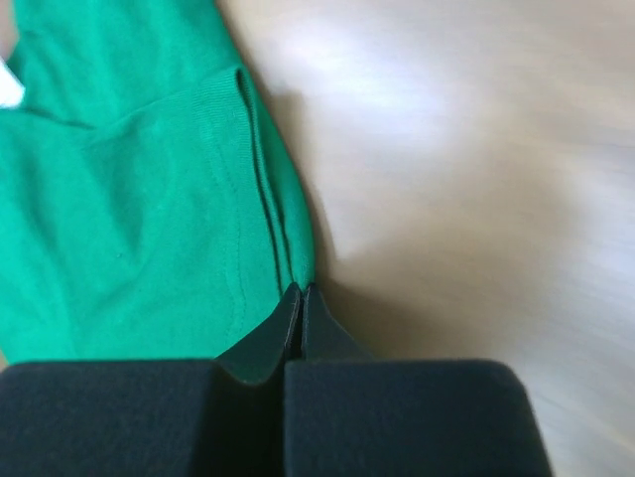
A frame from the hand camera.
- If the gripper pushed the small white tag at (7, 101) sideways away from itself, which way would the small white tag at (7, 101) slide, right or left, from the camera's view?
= left
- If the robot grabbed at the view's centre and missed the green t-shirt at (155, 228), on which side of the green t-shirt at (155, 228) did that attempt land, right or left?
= right
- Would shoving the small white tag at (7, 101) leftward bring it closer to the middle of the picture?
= no
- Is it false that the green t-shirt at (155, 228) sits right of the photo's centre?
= yes
